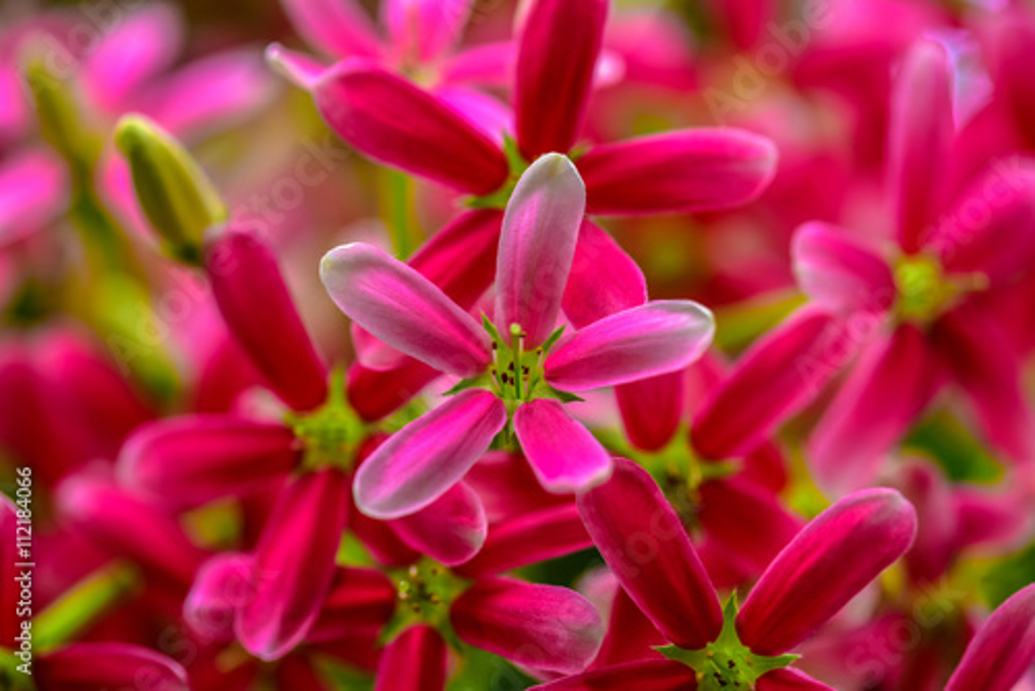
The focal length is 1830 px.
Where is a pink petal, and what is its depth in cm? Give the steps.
Pixel: (920, 139)
Opposite edges: (909, 251), (926, 40)
Apparent size = √((926 − 909)² + (251 − 40)²) = 212 px
True size ≈ 1.8 cm
Depth = focal length × true size / apparent size = 1830 × 1.8 / 212 = 15.5 cm
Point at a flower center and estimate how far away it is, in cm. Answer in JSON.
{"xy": [330, 429], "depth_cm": 14.9}
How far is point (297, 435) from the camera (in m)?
0.150
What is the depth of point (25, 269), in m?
0.211
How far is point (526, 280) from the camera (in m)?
0.135
